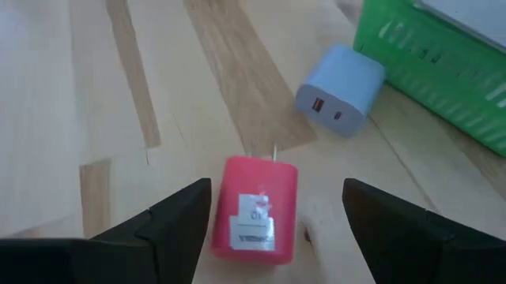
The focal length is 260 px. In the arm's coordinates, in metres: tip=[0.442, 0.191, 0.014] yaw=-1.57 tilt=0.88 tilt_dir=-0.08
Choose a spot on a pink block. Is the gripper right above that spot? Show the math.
Pink block: at (254, 212)
Spot straight below the gripper: (278, 187)
Offset right in the picture: about -0.011 m
Offset up in the picture: about -0.012 m
Picture right, in the arm's axes = (cos(yaw), sin(yaw)) = (cos(-1.57), sin(-1.57)) = (0.001, -1.000)
Picture up, in the arm's axes = (-sin(yaw), cos(yaw)) = (1.000, 0.001)
Move = offset right * picture right + offset up * picture up = -0.011 * (0.001, -1.000) + (-0.012) * (1.000, 0.001) = (-0.012, 0.011) m
New position = tip + move = (0.442, 0.191) + (-0.012, 0.011) = (0.430, 0.202) m
Length of the move = sqrt((-0.012)^2 + 0.011^2) = 0.016 m
Lined up (within 0.02 m)? 0.016 < 0.02, so yes
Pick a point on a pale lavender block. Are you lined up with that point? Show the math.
Pale lavender block: at (340, 87)
Spot straight below the gripper: (278, 187)
Offset right in the picture: about 0.039 m
Offset up in the picture: about 0.062 m
Picture right, in the arm's axes = (cos(yaw), sin(yaw)) = (cos(-1.57), sin(-1.57)) = (0.001, -1.000)
Picture up, in the arm's axes = (-sin(yaw), cos(yaw)) = (1.000, 0.001)
Move = offset right * picture right + offset up * picture up = 0.039 * (0.001, -1.000) + 0.062 * (1.000, 0.001) = (0.062, -0.039) m
New position = tip + move = (0.442, 0.191) + (0.062, -0.039) = (0.504, 0.152) m
Length of the move = sqrt(0.062^2 + (-0.039)^2) = 0.073 m
Lined up (within 0.02 m)? 0.073 >= 0.02, so no
